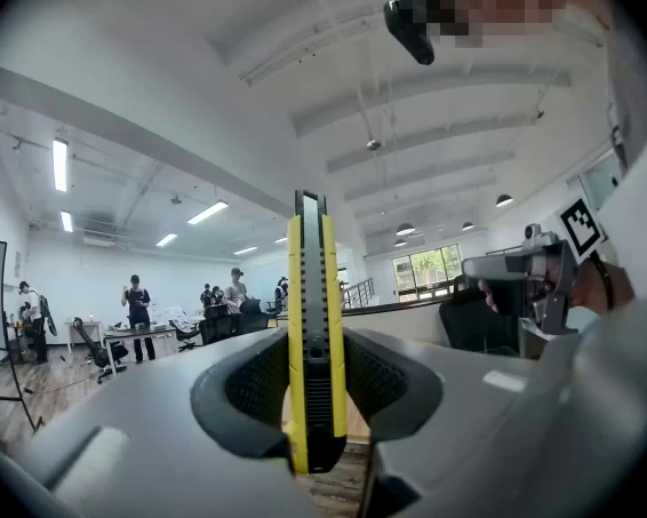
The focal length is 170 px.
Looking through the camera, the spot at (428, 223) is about 721.5 centimetres away.
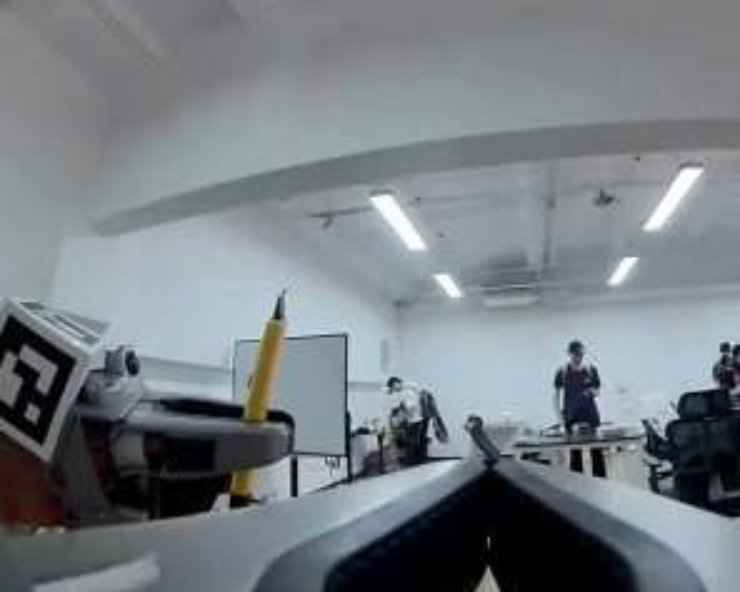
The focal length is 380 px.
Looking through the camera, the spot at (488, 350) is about 583.4 centimetres away.
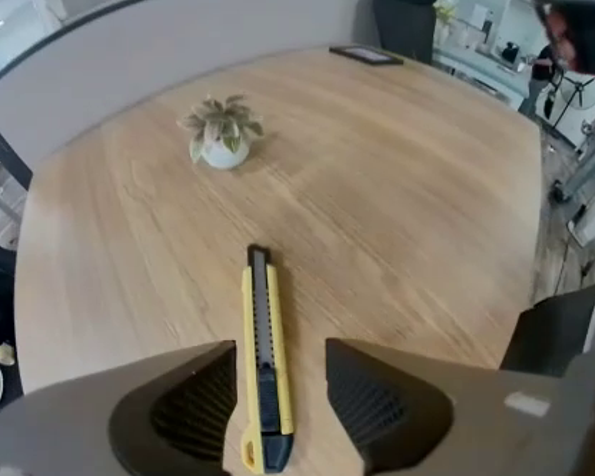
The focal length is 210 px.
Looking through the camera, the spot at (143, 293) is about 16.8 centimetres away.
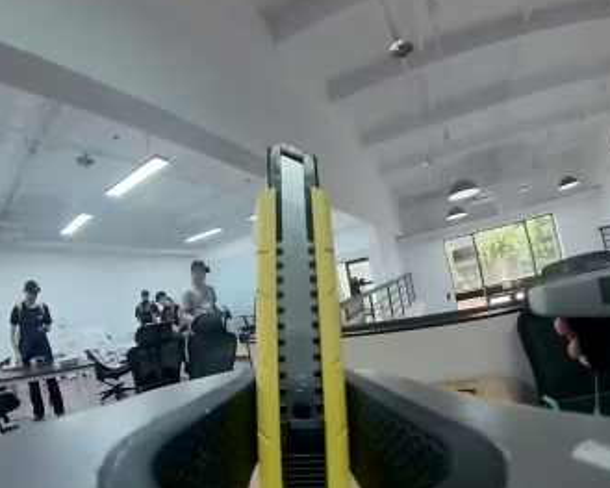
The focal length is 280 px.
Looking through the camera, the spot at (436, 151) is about 592.5 centimetres away.
